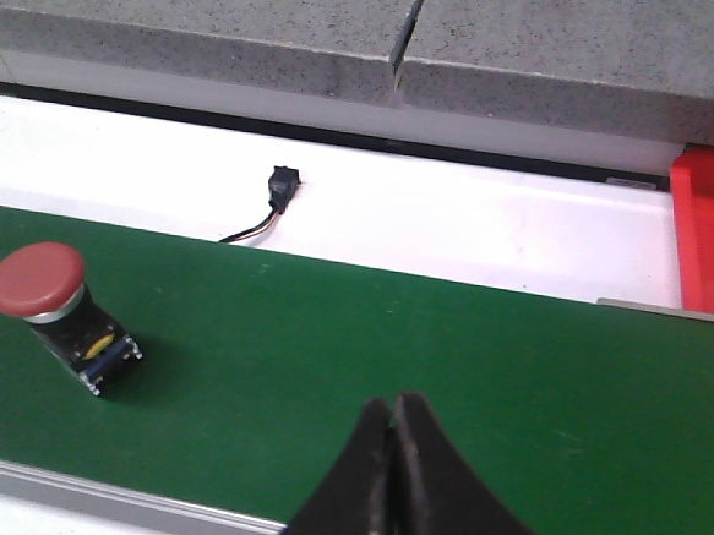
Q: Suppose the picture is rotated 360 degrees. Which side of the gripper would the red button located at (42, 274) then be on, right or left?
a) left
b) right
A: a
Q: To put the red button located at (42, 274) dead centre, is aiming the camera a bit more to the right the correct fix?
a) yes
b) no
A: b
